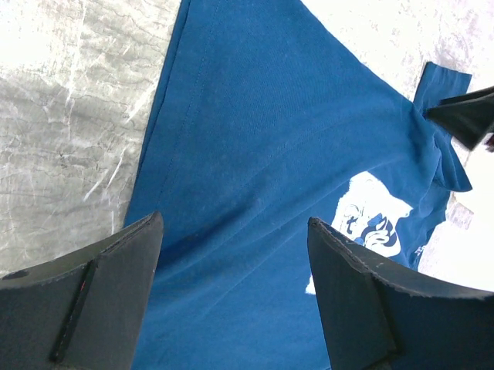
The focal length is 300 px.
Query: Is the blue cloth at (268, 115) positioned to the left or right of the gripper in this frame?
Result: right
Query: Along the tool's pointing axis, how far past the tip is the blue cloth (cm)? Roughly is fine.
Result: approx. 13 cm
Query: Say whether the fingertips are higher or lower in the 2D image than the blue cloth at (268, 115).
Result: lower
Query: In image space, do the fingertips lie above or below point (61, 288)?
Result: above
